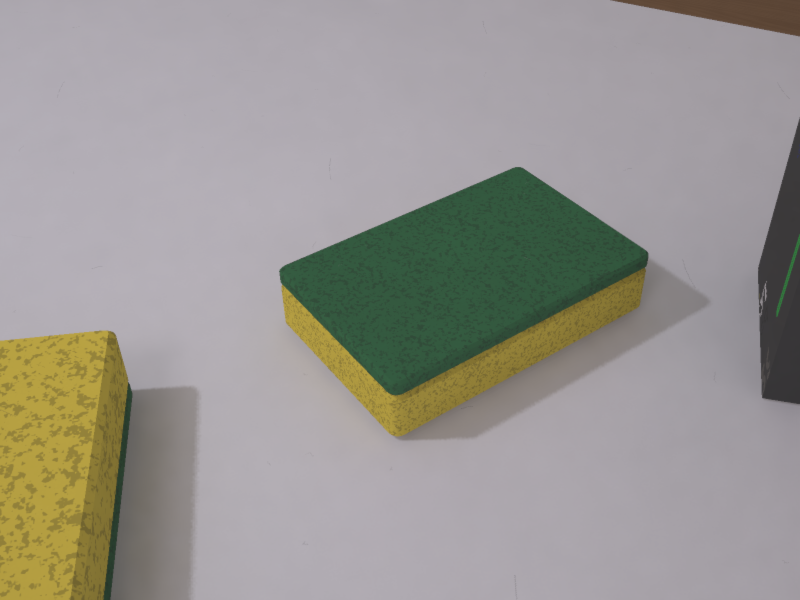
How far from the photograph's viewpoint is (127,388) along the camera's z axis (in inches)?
12.71

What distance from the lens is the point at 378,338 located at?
0.31 meters

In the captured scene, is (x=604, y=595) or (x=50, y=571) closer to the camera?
(x=50, y=571)

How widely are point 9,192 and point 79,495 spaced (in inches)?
8.19

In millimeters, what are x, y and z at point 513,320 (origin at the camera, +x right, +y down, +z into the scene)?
(36, 7, 315)

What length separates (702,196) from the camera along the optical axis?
0.41 meters

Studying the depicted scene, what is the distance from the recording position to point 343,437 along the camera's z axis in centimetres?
31.2

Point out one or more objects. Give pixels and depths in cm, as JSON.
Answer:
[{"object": "sponge", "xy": [460, 295], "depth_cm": 32.5}]

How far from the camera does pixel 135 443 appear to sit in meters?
0.31

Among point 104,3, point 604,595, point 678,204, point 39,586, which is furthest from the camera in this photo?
point 104,3

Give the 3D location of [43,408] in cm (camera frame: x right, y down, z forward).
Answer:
(-10.4, 3.2, 28.4)

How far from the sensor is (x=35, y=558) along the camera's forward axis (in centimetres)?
24.5

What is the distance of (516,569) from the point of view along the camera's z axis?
27.4 cm

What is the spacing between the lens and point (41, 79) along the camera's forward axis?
0.50 meters

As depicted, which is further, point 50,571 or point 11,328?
point 11,328

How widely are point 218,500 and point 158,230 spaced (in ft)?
0.47

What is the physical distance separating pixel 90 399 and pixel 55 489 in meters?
0.03

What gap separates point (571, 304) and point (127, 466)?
0.15m
